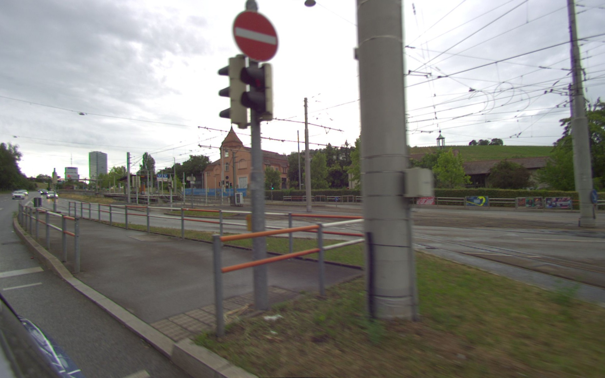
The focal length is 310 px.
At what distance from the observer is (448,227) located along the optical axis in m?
13.1

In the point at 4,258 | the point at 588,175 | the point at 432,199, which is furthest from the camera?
the point at 432,199

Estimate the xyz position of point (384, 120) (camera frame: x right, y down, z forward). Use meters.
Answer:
(0.90, -0.68, 3.24)

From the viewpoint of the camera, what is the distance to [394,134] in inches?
127

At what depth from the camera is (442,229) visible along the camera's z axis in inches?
503

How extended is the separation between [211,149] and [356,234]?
19975 mm

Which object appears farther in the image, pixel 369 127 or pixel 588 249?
pixel 588 249

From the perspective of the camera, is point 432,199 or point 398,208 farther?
point 432,199

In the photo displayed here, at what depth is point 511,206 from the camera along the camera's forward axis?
31.1 metres

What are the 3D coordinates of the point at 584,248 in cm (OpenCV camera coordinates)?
(728, 149, 800)

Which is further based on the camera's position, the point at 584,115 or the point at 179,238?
the point at 584,115

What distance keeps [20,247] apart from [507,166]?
56.2 m

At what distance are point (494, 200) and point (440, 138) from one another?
96.7ft

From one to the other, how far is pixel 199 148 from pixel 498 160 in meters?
55.8

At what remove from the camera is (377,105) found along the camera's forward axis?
3253 mm

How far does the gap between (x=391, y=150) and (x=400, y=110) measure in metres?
0.41

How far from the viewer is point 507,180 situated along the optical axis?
4611cm

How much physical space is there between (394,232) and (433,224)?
4.18m

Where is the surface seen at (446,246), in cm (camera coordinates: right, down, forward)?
(407, 157, 863)

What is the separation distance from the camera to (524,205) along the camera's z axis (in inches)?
1103

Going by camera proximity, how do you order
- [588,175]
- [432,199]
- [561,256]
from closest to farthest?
[561,256] → [588,175] → [432,199]

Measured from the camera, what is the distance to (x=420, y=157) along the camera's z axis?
59.3m

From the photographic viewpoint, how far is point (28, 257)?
781 cm
